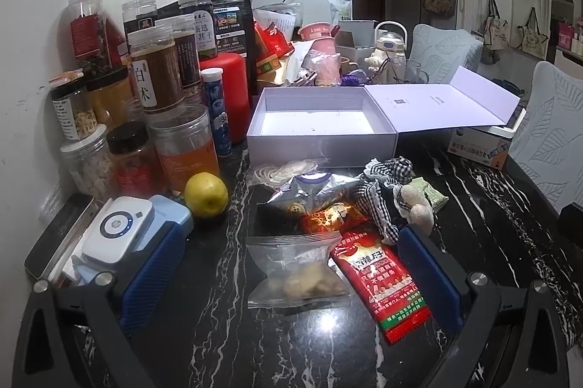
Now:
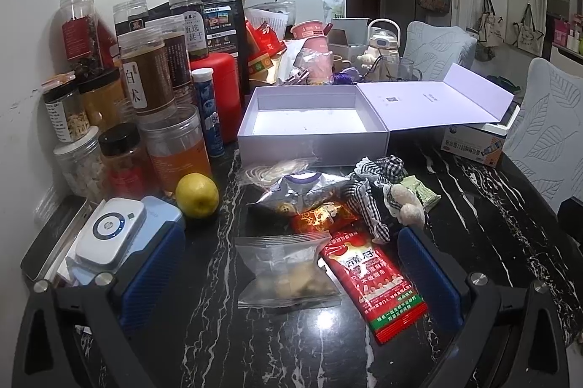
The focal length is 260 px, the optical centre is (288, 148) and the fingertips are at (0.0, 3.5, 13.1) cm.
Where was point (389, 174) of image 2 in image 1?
[398, 175]
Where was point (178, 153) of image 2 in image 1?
[187, 152]
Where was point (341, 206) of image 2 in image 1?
[351, 206]
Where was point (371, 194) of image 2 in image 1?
[381, 194]
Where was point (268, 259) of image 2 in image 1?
[279, 259]
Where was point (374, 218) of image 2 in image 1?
[384, 218]
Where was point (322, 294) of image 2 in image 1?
[332, 294]
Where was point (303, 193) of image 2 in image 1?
[313, 194]
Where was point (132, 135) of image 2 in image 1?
[141, 134]
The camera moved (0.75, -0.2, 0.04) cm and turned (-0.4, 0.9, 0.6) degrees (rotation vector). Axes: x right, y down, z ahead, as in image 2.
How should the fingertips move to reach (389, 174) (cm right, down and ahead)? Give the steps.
In image 1: (398, 175)
Lens distortion: small
Without the rotation = (398, 175) rotated by (0.4, -0.9, -0.6) degrees = (393, 172)
Parallax in x = 393 - 389 = 4 px, too small to triangulate
Depth by eye ≈ 28.9 cm
Right of the camera ≈ 11.9 cm
Down from the camera ≈ 3.0 cm
From the fingertips = (right, down, depth) - fingertips = (11.9, 3.0, 28.9) - (0.0, 3.5, 13.1) = (11.9, -0.5, 15.8) cm
Between the fingers? no
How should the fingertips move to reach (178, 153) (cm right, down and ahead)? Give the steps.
In image 1: (187, 152)
Lens distortion: small
Without the rotation = (187, 152) rotated by (0.4, -0.9, -0.6) degrees = (182, 151)
Parallax in x = 182 - 178 = 4 px, too small to triangulate
Depth by eye ≈ 30.4 cm
Right of the camera ≈ -13.8 cm
Down from the camera ≈ 0.6 cm
From the fingertips = (right, down, depth) - fingertips = (-13.8, 0.6, 30.4) - (0.0, 3.5, 13.1) = (-13.8, -2.9, 17.3) cm
Between the fingers? no
